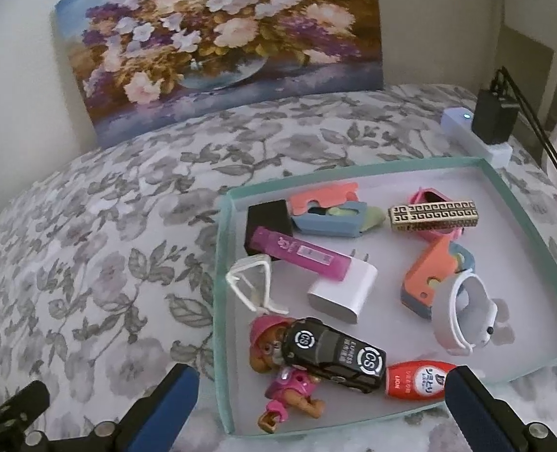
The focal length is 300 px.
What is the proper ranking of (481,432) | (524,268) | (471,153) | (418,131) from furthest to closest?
(418,131), (471,153), (524,268), (481,432)

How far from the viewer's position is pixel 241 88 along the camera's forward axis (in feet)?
1.634

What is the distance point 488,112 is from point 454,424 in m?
0.334

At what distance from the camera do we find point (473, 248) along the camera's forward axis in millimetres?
230

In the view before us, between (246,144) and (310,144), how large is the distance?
9.4 centimetres

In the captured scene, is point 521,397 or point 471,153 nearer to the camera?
point 521,397

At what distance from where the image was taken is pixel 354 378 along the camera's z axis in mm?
161

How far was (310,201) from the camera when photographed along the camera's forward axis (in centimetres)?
28.3

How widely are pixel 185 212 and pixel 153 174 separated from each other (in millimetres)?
123

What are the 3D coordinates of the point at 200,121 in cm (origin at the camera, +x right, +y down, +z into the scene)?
(-14.6, -19.4, 51.1)

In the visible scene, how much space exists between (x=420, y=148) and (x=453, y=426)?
1.055 ft

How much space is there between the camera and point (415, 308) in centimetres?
20.1

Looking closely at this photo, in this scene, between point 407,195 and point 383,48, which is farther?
point 383,48

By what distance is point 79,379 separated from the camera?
226 mm

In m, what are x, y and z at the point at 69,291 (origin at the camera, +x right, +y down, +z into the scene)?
(-0.276, 0.068, 0.310)

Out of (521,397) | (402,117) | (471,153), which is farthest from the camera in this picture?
(402,117)

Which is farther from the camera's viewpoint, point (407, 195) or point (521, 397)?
point (407, 195)

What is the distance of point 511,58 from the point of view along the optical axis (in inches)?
15.19

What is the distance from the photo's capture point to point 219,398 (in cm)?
16.8

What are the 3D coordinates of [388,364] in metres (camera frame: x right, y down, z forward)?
(0.077, 0.097, 0.183)

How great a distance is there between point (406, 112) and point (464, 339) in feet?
1.212

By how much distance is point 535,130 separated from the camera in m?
0.200

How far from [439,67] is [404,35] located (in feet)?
0.336
